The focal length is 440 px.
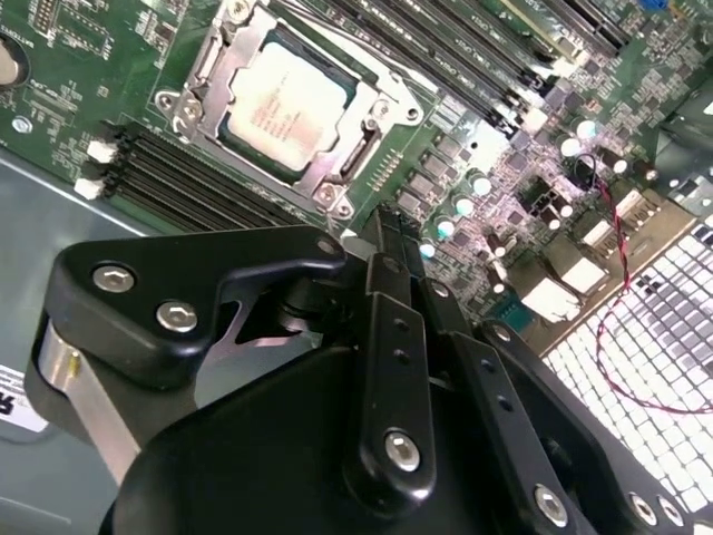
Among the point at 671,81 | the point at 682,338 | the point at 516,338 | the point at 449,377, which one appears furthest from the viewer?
the point at 671,81

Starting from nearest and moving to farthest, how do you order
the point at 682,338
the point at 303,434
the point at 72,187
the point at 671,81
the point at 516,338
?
the point at 303,434 < the point at 516,338 < the point at 682,338 < the point at 671,81 < the point at 72,187

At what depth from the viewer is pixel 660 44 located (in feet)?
0.586

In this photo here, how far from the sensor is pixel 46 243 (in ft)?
0.748

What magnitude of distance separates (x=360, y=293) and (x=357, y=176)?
10.8cm

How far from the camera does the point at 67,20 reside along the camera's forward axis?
17.9 centimetres

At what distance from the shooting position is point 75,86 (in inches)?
7.57

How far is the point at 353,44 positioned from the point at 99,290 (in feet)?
0.493

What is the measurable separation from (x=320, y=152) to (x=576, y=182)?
0.383ft

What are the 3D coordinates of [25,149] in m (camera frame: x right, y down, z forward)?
(-0.156, -0.055, 0.207)

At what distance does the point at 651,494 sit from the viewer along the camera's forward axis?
8.0 centimetres

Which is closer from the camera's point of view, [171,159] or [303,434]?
[303,434]

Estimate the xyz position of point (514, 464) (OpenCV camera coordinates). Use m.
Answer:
(0.025, 0.031, 0.068)

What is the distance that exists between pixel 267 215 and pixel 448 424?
0.520 feet

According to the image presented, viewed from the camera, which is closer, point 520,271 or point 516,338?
point 516,338

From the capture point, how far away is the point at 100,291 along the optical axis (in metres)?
0.070

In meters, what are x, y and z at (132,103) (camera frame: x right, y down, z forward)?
(-0.099, -0.072, 0.195)

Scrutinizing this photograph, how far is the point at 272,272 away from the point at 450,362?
0.142ft

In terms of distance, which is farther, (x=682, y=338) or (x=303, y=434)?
(x=682, y=338)

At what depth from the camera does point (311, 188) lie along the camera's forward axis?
0.680 feet

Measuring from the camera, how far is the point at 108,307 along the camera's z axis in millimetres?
68

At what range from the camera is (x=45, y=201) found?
21.2cm

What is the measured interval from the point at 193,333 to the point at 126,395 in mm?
13
